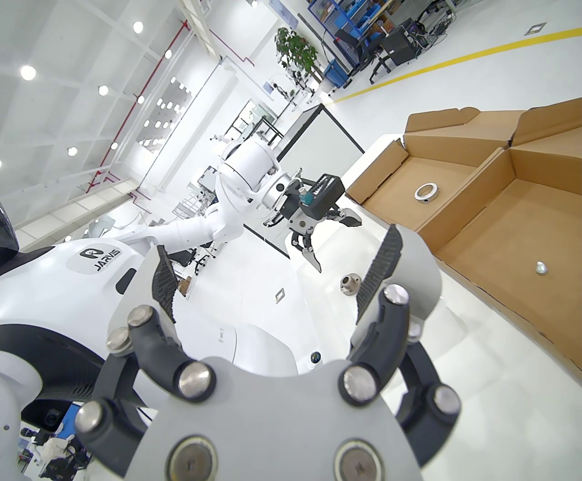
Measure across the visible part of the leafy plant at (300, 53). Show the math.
True size ~ 76.4 cm
Opposite edges: (275, 44), (316, 59)
Size in pixels = sqrt((316 - 275)**2 + (59 - 44)**2) = 44 px
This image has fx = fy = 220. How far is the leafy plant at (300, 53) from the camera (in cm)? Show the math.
Distance = focal length * true size / size in pixels = 220 * 76.4 / 44 = 382.0 cm
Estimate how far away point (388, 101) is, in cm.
274.2
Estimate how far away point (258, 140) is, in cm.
40.6
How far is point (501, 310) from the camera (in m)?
0.245
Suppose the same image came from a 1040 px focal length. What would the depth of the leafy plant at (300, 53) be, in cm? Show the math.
Distance = focal length * true size / size in pixels = 1040 * 76.4 / 44 = 1805.8 cm
